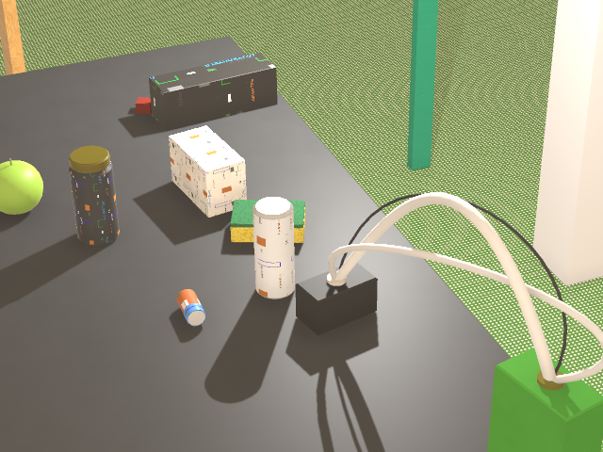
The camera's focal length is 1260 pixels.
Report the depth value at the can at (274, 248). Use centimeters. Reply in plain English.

About 164 centimeters.

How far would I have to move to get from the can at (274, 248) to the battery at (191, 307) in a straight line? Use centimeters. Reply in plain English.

approx 13 centimeters

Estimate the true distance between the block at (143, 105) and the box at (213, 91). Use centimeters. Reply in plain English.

I get 13 centimeters.

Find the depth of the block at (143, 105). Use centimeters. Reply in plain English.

214 centimeters from the camera.

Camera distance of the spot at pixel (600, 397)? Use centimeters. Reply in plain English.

Approximately 128 centimeters.

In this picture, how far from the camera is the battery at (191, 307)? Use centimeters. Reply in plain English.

Its depth is about 163 centimeters.

